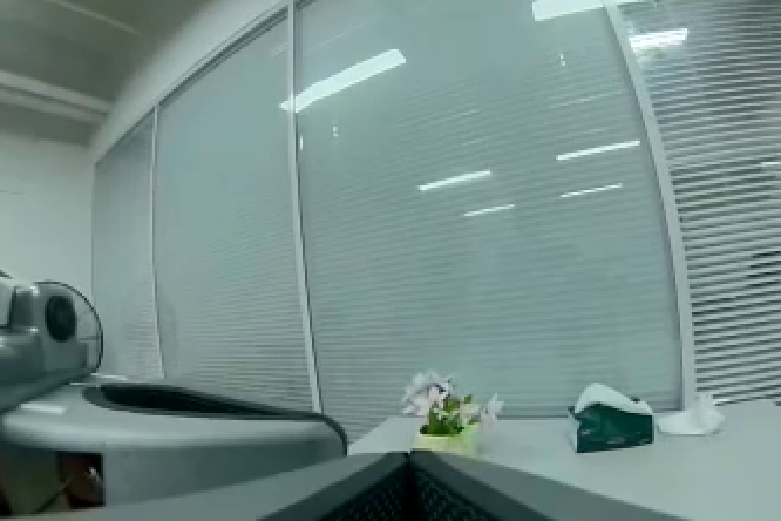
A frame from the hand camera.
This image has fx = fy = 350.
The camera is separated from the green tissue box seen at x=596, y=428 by 607mm.
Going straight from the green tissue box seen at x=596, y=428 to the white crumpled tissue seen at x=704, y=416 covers 227mm.
